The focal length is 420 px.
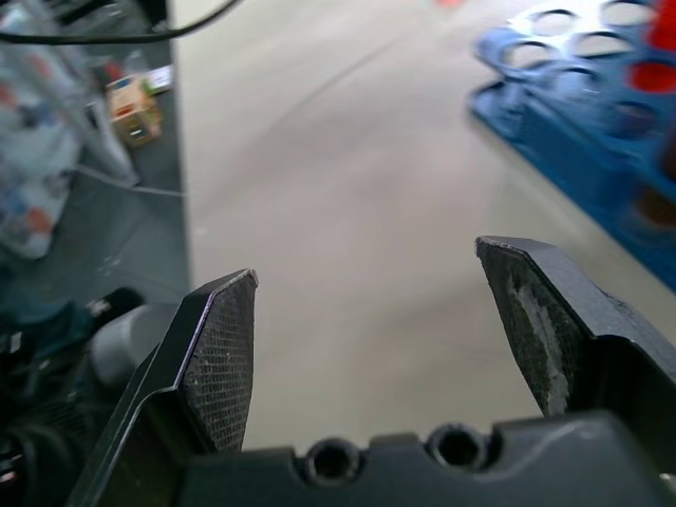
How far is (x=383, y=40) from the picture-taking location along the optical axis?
1.154 ft

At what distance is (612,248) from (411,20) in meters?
0.273

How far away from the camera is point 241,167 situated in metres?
0.286

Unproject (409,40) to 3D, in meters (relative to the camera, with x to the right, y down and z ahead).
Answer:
(0.065, -0.181, 0.347)

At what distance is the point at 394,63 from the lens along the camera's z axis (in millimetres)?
328

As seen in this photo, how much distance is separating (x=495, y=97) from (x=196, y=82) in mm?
248

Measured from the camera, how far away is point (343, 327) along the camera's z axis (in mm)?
203

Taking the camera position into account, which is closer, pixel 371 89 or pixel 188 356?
pixel 188 356

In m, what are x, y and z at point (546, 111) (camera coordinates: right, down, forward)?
(0.110, -0.073, 0.210)

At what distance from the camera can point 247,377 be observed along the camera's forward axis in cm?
8.9

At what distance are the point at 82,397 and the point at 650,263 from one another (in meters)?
0.371

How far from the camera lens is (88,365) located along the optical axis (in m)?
0.330

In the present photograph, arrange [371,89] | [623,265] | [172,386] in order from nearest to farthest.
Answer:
[172,386] → [623,265] → [371,89]

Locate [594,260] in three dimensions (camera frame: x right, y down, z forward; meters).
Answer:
(0.130, 0.003, 0.203)

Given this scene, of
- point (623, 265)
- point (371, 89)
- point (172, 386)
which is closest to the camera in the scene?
point (172, 386)

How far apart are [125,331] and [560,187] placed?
34.6 centimetres

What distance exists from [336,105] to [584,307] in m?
0.274

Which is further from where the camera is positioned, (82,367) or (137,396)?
(82,367)

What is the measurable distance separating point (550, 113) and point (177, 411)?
0.724 feet

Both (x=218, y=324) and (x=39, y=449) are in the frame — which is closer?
(x=218, y=324)

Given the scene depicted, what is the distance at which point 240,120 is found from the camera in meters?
0.316

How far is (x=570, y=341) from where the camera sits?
64mm

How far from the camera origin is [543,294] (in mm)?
71
